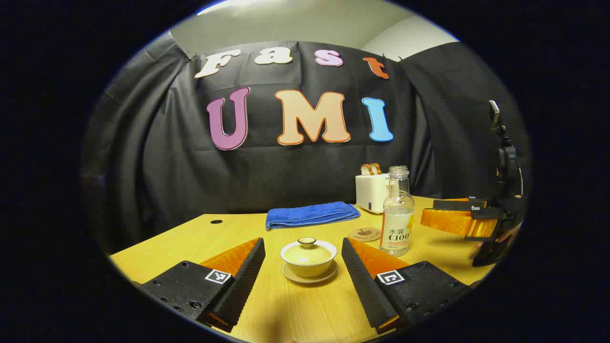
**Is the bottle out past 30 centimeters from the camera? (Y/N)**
N

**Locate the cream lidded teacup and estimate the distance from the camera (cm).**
x=308, y=257, 17.3 centimeters

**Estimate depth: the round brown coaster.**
33.3 centimeters

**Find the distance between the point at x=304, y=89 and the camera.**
66.4 centimeters

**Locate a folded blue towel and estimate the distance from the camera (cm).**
x=312, y=215, 54.3 centimeters

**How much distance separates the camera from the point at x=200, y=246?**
28.8 centimeters

